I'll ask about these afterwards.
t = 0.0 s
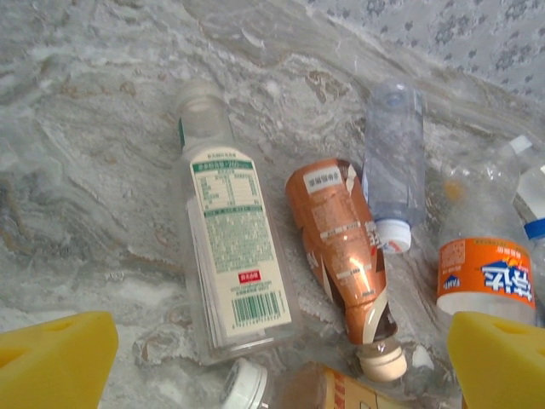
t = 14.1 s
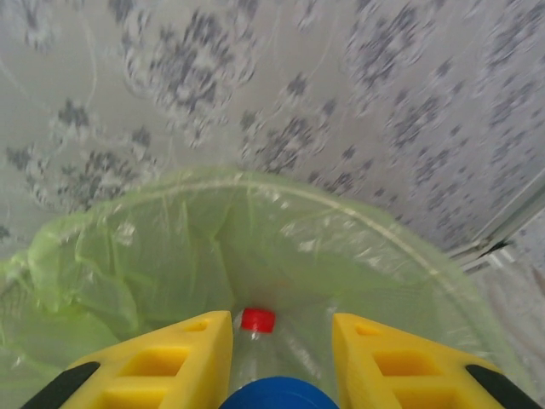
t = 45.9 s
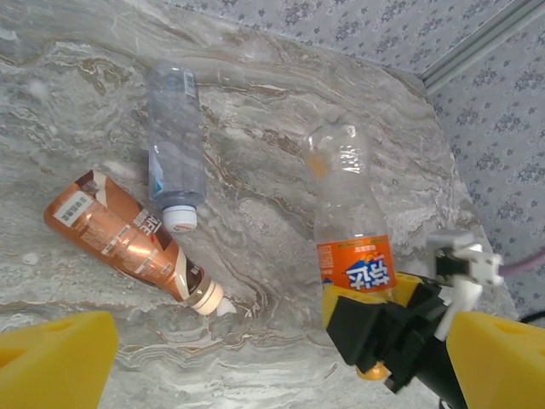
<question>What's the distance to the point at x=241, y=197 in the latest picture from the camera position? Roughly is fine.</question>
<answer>41 cm</answer>
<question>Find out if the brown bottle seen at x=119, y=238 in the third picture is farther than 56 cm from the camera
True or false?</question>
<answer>false</answer>
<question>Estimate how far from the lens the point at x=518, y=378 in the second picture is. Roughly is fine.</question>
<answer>15 cm</answer>
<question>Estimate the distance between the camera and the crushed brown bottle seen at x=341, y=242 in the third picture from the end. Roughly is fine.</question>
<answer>24 cm</answer>
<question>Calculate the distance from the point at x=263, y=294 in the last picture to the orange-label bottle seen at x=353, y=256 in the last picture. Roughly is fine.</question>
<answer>13 cm</answer>
